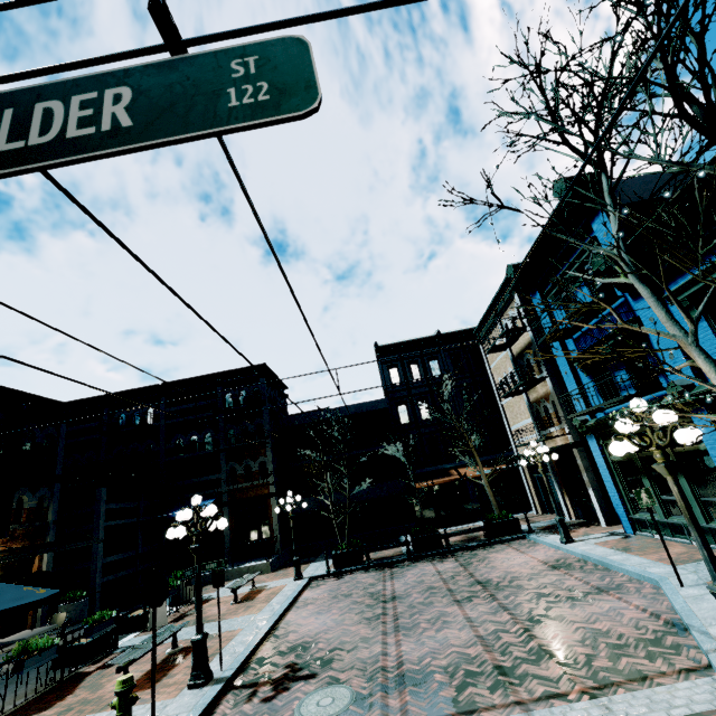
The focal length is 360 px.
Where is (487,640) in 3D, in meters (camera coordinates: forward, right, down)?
(7.20, 2.60, 5.68)

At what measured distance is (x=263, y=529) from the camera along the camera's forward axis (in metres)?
21.9

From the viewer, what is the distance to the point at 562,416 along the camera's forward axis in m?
15.9

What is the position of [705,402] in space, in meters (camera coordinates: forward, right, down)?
(8.84, 8.57, 1.09)

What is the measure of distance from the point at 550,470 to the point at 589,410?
7.85m

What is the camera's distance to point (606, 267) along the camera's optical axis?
1052cm

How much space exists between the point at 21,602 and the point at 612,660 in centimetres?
1296

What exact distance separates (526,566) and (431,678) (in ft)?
22.7

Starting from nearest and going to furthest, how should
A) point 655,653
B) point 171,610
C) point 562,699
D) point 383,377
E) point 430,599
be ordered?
point 562,699 → point 655,653 → point 430,599 → point 171,610 → point 383,377

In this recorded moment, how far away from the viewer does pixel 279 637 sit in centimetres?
963

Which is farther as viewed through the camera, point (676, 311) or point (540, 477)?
point (540, 477)

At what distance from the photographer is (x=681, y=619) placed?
648cm

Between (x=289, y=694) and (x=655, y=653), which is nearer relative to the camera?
(x=655, y=653)

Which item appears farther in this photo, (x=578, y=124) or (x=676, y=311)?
(x=676, y=311)

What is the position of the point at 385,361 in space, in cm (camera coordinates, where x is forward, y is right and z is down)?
(2827, 216, 31)

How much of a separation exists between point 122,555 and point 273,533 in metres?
7.79

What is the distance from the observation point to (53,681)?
29.1ft

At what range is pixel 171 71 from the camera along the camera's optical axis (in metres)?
1.46

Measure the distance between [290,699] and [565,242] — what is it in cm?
1559

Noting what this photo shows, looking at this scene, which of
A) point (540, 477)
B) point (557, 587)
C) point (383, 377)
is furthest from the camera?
point (383, 377)

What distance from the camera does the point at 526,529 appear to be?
16875 millimetres

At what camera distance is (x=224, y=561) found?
26.7 feet

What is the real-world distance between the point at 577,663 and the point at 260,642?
24.2 feet
